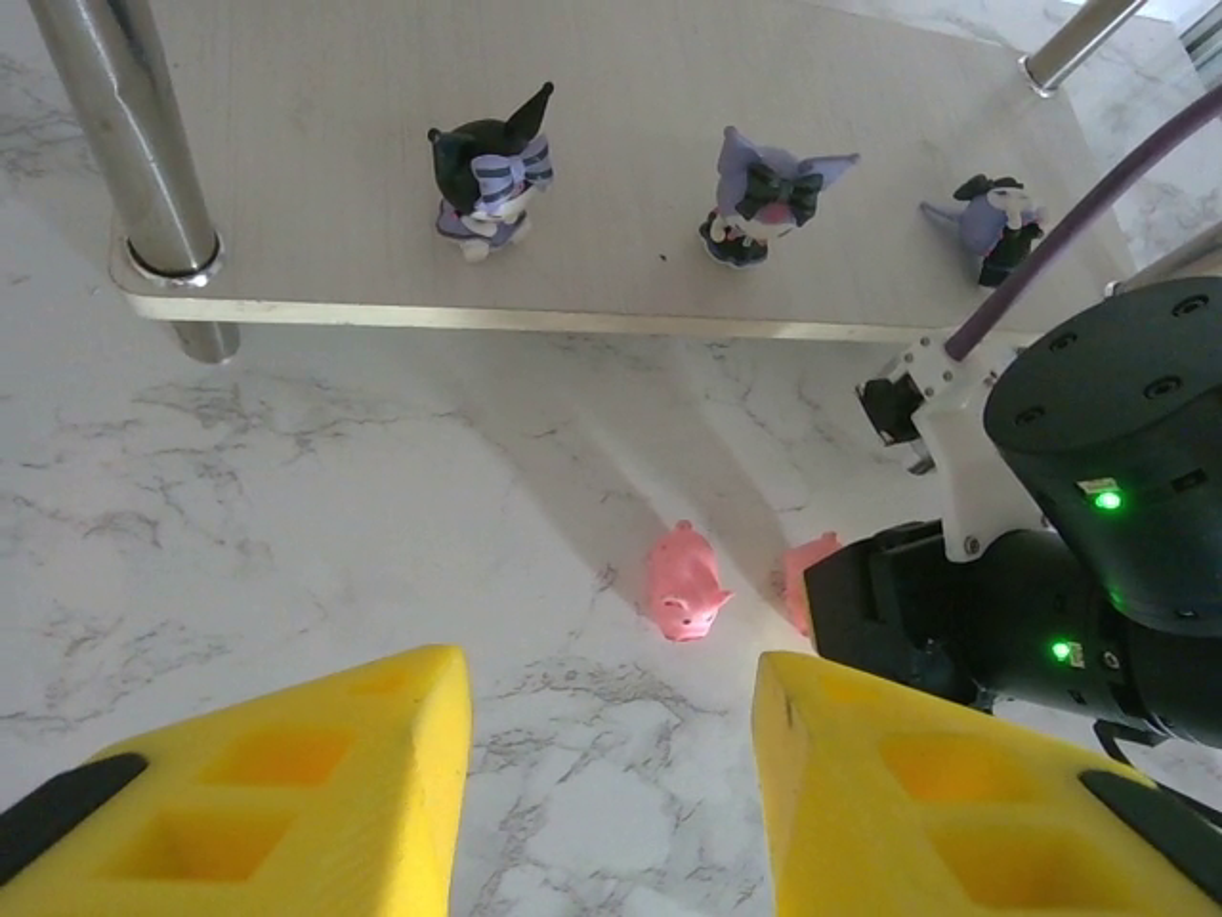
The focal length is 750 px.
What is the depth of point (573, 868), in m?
0.29
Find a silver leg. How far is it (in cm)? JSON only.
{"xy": [104, 46], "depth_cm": 16.7}
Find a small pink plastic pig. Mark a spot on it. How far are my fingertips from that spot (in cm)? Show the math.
Where the fingertips would meet: at (616, 688), depth ≈ 9.5 cm
Small pink plastic pig: at (690, 597), depth ≈ 31.2 cm
Forward = object depth − fingertip depth = 31.2 − 9.5 = 21.7 cm
Right of the fingertips ≈ 3.3 cm
Down from the fingertips ≈ 2.9 cm
Total distance = √(forward² + right² + down²) = √(21.7² + 3.3² + 2.9²) = 22.1 cm
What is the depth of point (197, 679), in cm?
26.8
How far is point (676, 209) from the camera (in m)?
0.33
